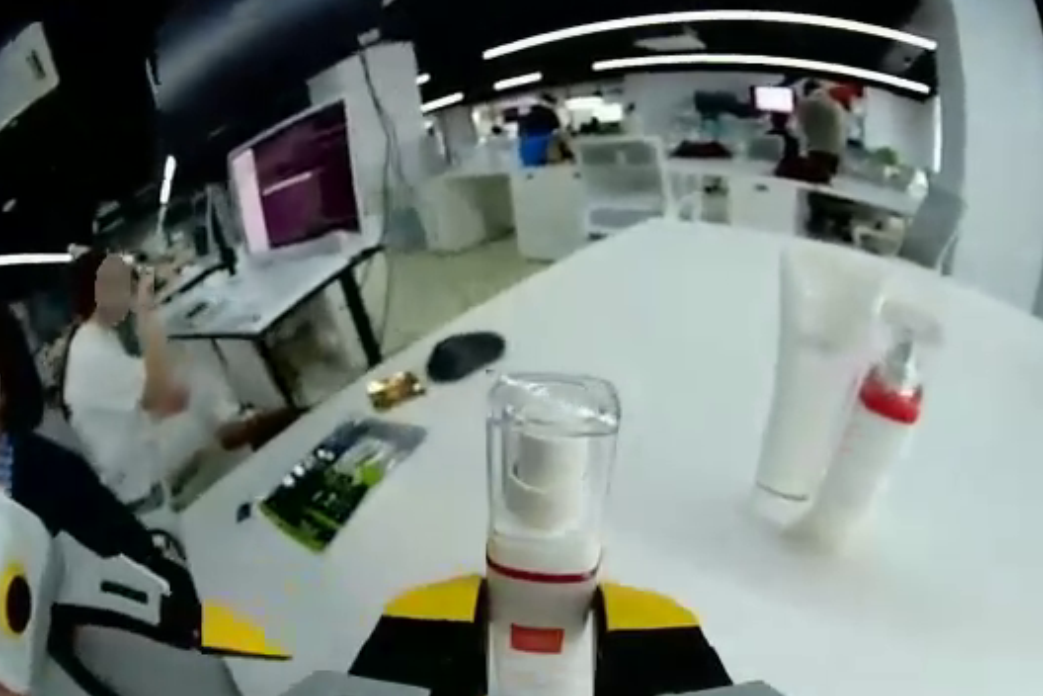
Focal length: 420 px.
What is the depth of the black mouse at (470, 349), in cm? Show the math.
True span ≈ 9.5 cm
Opposite edges: (428, 371), (498, 336)
Span in the image = √((498 − 428)² + (371 − 336)²) = 78 px
Depth = focal length × true span / span in the image = 420 × 9.5 / 78 = 51.2 cm
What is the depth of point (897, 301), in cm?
15.6
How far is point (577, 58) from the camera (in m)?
3.845
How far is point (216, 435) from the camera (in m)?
1.011
